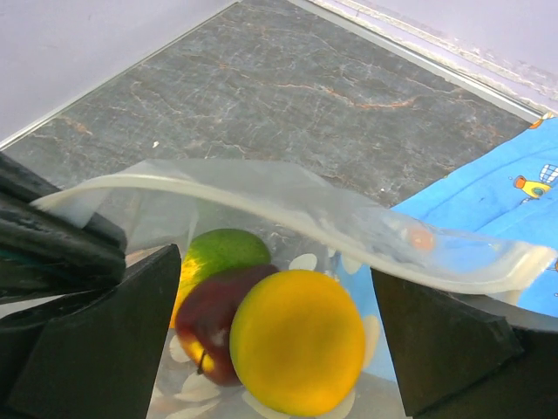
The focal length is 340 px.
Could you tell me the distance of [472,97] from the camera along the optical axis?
423 millimetres

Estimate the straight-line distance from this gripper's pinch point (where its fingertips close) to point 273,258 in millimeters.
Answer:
190

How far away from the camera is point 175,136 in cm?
42.6

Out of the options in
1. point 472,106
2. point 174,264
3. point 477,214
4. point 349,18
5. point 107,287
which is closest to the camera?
point 107,287

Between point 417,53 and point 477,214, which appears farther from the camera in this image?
point 417,53

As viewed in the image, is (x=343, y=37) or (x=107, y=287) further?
(x=343, y=37)

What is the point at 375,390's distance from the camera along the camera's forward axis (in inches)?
10.68

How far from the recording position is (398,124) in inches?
16.12

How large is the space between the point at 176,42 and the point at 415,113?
1.215 feet

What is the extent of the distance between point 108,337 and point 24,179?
0.143 ft

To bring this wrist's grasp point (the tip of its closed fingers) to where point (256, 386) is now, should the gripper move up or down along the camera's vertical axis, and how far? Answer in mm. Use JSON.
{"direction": "down", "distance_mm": 70}

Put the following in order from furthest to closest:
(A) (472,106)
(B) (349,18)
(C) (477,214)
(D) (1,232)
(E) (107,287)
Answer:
1. (B) (349,18)
2. (A) (472,106)
3. (C) (477,214)
4. (E) (107,287)
5. (D) (1,232)

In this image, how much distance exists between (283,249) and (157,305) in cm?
22.5

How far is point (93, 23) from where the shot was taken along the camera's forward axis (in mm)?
488

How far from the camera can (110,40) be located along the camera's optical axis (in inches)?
20.39

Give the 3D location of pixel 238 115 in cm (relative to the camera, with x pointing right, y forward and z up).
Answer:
(-5.2, 43.6, 12.1)

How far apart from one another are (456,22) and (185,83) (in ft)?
1.212

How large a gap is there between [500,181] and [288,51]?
0.325 m

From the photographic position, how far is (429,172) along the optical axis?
374 mm

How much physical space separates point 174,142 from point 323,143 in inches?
7.17

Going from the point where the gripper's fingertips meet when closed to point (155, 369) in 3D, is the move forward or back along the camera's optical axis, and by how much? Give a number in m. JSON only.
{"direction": "back", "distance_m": 0.030}

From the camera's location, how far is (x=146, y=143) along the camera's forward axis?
0.423 meters

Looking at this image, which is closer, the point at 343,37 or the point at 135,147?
the point at 135,147

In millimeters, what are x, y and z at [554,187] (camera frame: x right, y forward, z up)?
(279, 342, 24)

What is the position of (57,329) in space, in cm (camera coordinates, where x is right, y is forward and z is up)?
(-4.4, 6.7, -2.4)

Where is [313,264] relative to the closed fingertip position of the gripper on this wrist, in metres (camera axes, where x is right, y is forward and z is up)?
(0.035, 0.182, -0.035)

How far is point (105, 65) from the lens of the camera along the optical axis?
20.04 inches
